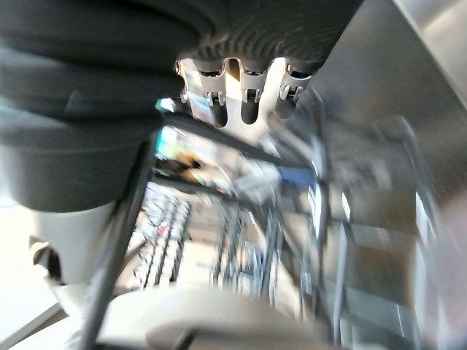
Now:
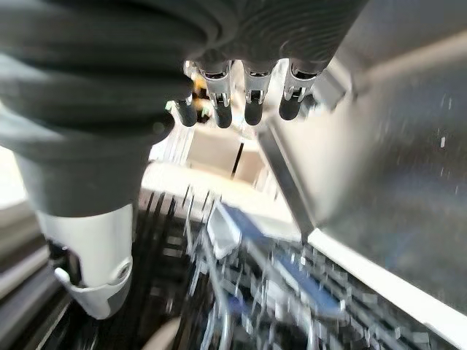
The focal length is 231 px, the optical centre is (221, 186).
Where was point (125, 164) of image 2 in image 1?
on the gripper
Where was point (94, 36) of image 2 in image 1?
on the gripper
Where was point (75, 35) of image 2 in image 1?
on the gripper
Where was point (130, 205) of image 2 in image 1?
on the gripper
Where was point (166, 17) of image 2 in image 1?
on the gripper
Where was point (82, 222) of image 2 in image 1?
on the gripper
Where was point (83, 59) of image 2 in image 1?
on the gripper
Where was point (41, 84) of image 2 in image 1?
on the gripper
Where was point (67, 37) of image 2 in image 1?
on the gripper
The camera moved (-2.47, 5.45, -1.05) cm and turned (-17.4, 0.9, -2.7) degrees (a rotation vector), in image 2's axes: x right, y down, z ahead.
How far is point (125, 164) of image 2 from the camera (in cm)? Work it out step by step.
Same point in image 1: it moves with the camera, so can't triangulate
Estimated depth ≈ 6.1 cm
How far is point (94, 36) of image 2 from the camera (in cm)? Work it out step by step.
Same point in image 1: it moves with the camera, so can't triangulate
Estimated depth ≈ 4.1 cm
